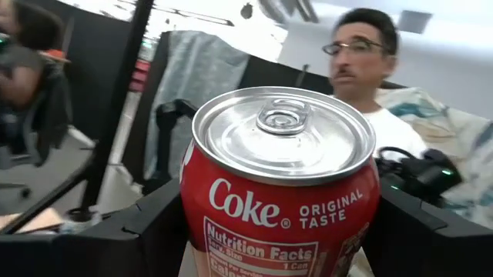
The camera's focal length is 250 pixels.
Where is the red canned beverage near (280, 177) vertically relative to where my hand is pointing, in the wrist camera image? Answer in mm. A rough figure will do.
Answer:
Up 25 mm.
